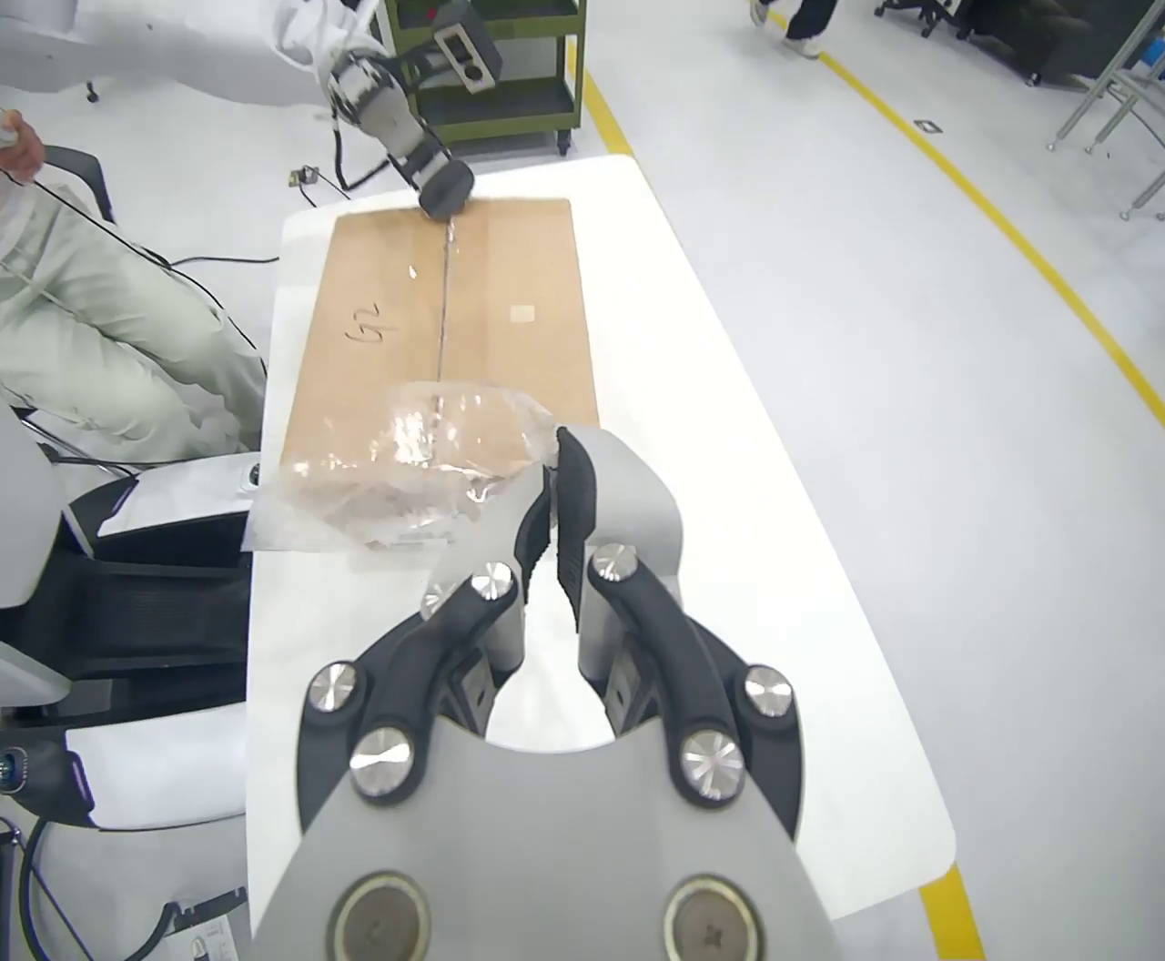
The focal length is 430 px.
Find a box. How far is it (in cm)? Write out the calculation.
Pixel: (511, 274)
Edges: (307, 338), (583, 306)
Span in the image = sqrt((583 - 307)^2 + (338 - 306)^2) = 278 px
True span ≈ 24.0 cm
Depth = focal length * true span / span in the image = 430 * 24.0 / 278 = 37.1 cm
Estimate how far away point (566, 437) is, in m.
0.120
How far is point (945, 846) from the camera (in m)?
0.320
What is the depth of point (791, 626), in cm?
40.5
